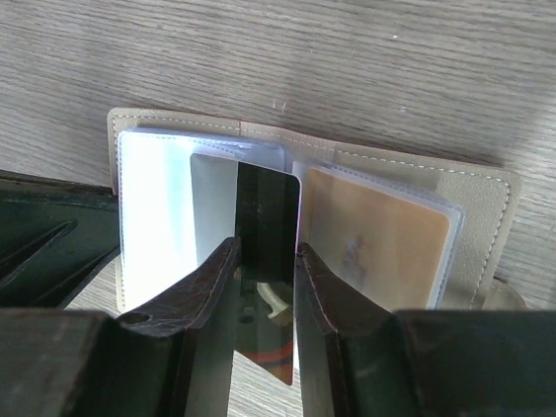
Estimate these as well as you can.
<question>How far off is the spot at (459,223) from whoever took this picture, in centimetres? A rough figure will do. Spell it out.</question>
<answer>Fourteen centimetres.</answer>
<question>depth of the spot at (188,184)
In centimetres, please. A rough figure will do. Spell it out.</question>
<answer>Sixteen centimetres.</answer>
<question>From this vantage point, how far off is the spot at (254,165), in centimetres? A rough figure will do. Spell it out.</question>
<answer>Fourteen centimetres.</answer>
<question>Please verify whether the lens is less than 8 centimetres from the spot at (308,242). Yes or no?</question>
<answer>No.</answer>
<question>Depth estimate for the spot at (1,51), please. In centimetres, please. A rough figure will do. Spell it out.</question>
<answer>Eighteen centimetres.</answer>
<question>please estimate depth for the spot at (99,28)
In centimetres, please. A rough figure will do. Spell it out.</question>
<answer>Sixteen centimetres.</answer>
